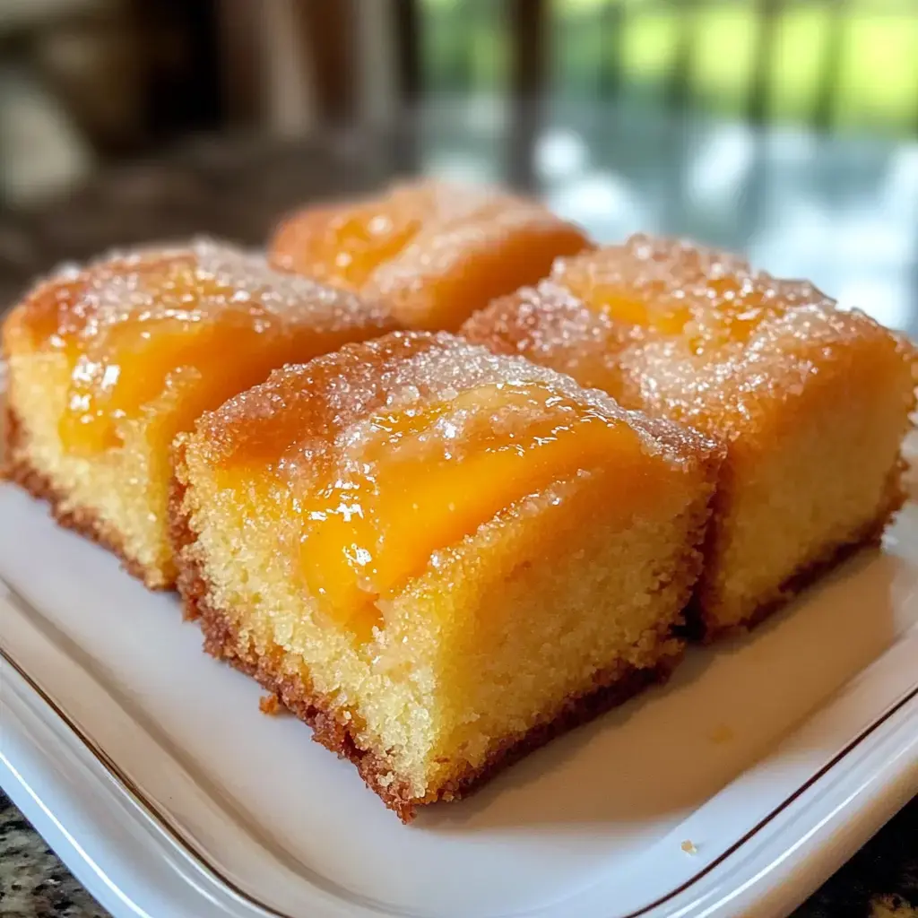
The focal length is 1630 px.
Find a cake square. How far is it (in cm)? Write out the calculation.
Pixel: (437, 552)
Opposite edges: (176, 534), (694, 571)
Size in the image = √((694 - 176)² + (571 - 534)²) = 519 px
Actual size ≈ 7.5 cm
Distance from the camera = focal length · actual size / size in the image = 1630 · 7.5 / 519 = 23.6 cm
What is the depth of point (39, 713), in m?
0.234
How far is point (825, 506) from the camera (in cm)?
27.1
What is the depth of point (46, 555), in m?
0.285
